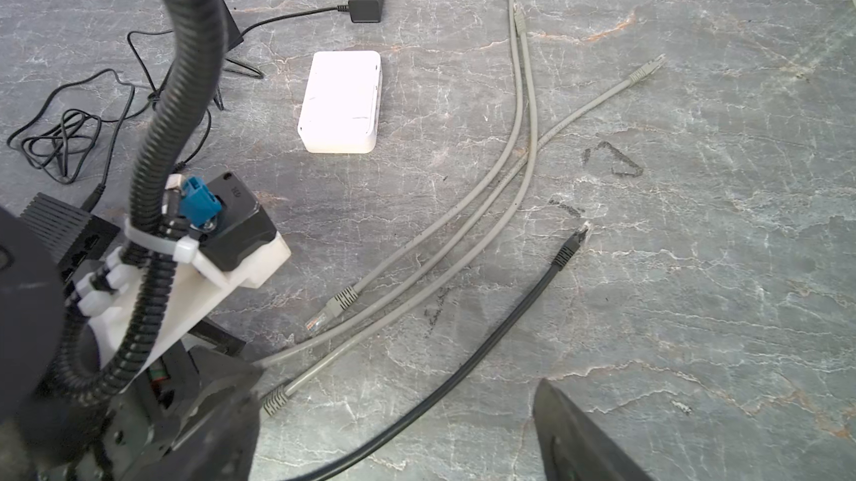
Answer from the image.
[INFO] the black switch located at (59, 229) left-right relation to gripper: Left.
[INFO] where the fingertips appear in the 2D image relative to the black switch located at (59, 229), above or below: Below.
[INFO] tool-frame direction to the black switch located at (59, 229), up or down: Down.
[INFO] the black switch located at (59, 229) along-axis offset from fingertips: 18.3 centimetres.
